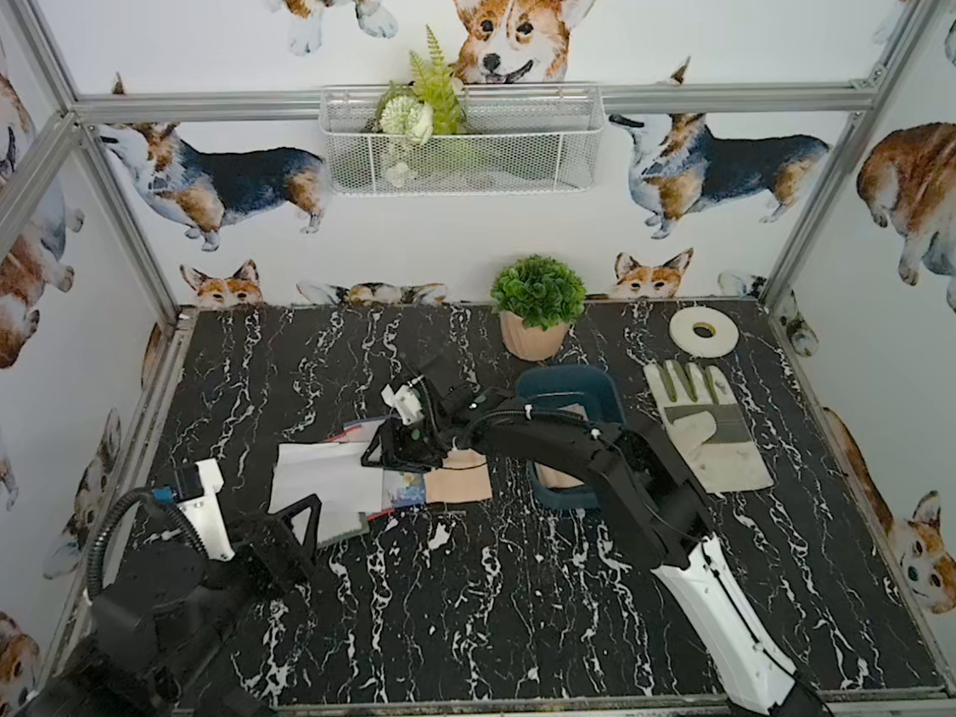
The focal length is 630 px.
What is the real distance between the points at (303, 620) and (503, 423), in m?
0.398
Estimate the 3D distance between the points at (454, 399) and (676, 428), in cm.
42.5
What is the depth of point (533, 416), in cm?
72.5
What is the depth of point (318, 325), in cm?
121.4
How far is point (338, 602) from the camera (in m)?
0.876
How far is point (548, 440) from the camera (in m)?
0.686
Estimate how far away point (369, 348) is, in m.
1.178
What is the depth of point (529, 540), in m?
0.931
